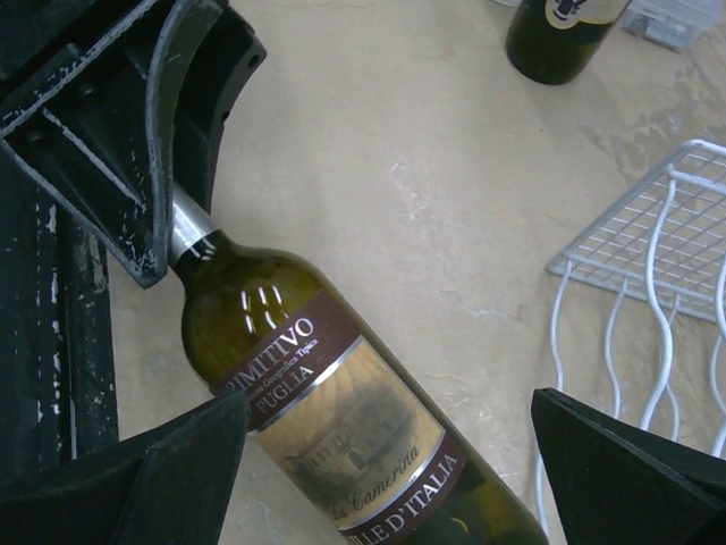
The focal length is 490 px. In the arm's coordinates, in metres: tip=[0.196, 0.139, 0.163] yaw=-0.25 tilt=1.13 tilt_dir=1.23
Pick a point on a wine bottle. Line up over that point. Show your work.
Wine bottle: pixel (351, 426)
Spot straight below the gripper: (363, 421)
Error right in the picture ≈ -0.006 m
Error up in the picture ≈ -0.001 m
Picture right, in the arm's axes = (cos(yaw), sin(yaw)) = (cos(-0.25), sin(-0.25)) = (0.969, -0.247)
Picture up, in the arm's axes = (-sin(yaw), cos(yaw)) = (0.247, 0.969)
Move = error right * picture right + error up * picture up = -0.006 * (0.969, -0.247) + (-0.001) * (0.247, 0.969) = (-0.006, 0.001) m
Goal = tip + move = (0.196, 0.139) + (-0.006, 0.001) = (0.190, 0.140) m
Distance to move = sqrt((-0.006)^2 + 0.001^2) = 0.006 m
Lined up before moving (within 0.02 m)? 0.006 < 0.02, so yes
